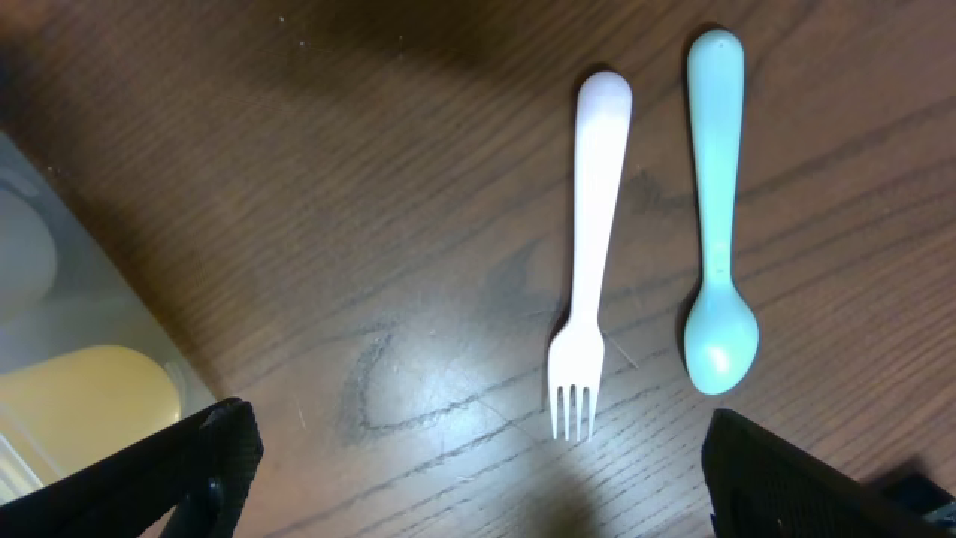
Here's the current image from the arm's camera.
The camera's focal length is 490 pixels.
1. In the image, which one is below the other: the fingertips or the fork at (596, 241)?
the fingertips
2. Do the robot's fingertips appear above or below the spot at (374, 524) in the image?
above
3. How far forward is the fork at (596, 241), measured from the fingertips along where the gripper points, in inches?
approx. 5 in
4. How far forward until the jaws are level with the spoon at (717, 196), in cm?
approx. 13 cm
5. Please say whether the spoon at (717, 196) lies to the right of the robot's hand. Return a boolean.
true
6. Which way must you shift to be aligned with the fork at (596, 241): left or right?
right
